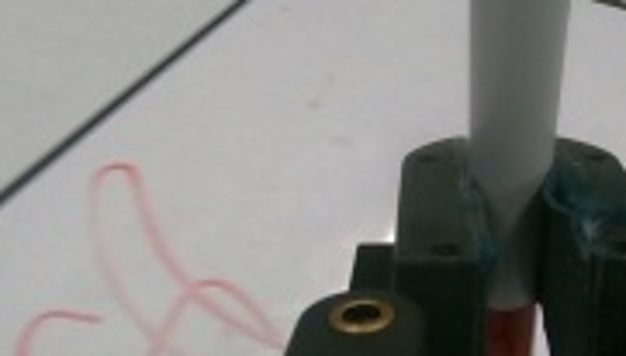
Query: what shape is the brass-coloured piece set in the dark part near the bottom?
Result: it's a round ring with a hole in the middle.
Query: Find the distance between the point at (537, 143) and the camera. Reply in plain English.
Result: The photo places the point at (537, 143) at a depth of 3.7 inches.
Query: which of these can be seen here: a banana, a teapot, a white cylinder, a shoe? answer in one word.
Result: cylinder
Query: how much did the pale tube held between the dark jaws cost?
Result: i can't tell its price from a photo.
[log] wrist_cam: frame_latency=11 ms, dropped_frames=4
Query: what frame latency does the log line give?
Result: the frame latency is 11 ms.
